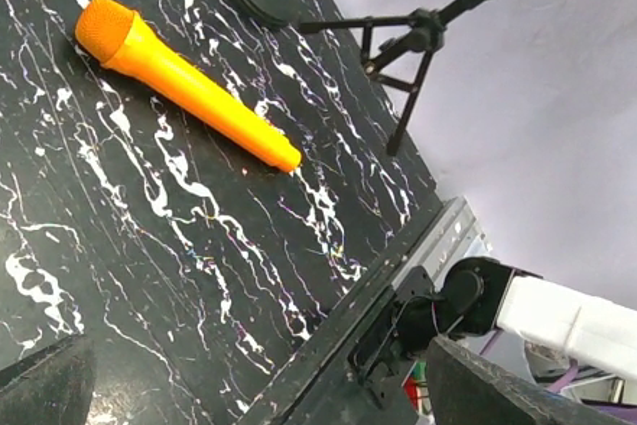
[INFO] the tripod stand at (426, 23) offset from gripper (L/R): 14 cm right.
[INFO] jaw tip to the orange microphone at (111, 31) distance: 37 cm.
